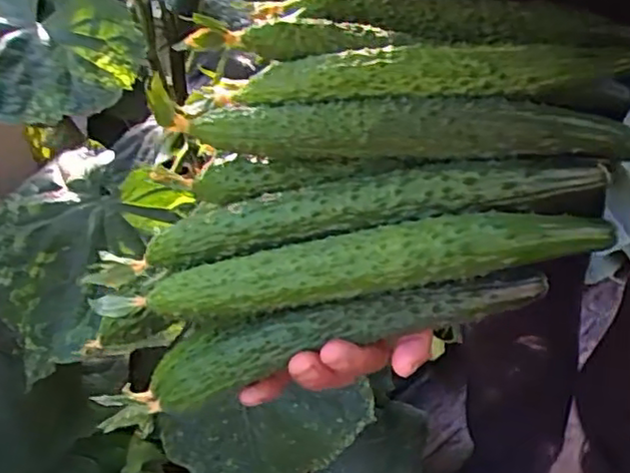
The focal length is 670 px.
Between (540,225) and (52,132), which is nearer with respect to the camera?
(540,225)

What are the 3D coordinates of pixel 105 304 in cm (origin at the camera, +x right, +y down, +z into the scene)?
(-12.5, 4.0, 40.2)

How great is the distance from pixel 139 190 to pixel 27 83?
0.549ft

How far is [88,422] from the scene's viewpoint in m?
0.902

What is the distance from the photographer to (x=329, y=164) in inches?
15.37

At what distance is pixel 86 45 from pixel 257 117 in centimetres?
28.2

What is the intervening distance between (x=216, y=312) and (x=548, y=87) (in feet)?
0.736

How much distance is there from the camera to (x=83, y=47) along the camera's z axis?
1.902 ft

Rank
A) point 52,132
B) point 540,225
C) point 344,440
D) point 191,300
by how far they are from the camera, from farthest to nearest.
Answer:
point 52,132
point 344,440
point 191,300
point 540,225

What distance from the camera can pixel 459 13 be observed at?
0.429 metres

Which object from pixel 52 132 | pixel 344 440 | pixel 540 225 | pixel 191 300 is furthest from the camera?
pixel 52 132

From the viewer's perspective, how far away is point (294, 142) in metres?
0.370

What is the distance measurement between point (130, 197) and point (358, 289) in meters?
0.388

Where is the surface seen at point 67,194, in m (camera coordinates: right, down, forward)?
(-0.251, -0.042, 0.684)

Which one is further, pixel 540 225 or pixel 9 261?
pixel 9 261

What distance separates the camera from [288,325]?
0.368m

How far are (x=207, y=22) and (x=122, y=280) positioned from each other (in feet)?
0.542

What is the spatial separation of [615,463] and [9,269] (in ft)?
2.321

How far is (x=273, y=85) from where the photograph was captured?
0.381 metres

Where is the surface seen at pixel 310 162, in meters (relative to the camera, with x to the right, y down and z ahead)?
(-0.002, -0.043, 0.391)

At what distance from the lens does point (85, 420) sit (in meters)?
0.897

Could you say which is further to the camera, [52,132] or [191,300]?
[52,132]

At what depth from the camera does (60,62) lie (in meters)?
0.570
